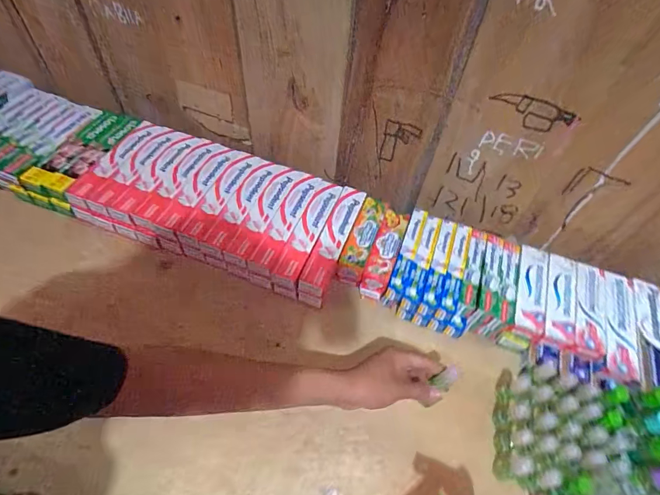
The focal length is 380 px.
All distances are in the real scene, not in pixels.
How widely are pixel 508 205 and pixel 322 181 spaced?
34.4 centimetres

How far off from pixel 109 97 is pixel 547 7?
912mm

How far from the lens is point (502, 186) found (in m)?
0.655

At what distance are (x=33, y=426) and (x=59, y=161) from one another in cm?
46.7

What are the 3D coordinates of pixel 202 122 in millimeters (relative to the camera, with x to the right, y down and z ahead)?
(-275, -272, 813)

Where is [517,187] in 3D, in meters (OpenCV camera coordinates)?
(0.322, -0.104, 0.645)

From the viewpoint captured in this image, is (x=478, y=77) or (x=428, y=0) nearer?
(x=428, y=0)

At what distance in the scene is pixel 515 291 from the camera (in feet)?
2.019

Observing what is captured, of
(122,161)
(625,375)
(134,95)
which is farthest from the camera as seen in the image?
(134,95)

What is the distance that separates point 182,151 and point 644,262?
891 millimetres

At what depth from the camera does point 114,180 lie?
2.249 ft

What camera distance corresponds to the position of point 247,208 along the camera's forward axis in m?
0.677

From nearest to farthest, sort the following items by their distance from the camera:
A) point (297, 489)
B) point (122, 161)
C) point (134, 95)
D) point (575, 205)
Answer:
point (297, 489), point (575, 205), point (122, 161), point (134, 95)

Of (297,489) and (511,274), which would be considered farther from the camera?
(511,274)

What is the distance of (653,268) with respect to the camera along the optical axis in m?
0.677

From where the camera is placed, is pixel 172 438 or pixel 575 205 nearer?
pixel 172 438

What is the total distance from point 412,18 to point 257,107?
348mm

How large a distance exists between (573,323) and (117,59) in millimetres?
1010

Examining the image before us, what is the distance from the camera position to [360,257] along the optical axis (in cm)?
63.4

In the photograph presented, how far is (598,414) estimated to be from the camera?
0.517 m

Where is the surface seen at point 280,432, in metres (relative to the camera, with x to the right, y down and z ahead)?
(-0.072, 0.266, 0.538)

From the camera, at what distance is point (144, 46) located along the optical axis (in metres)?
0.753

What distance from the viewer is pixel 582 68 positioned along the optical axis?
49.5 centimetres
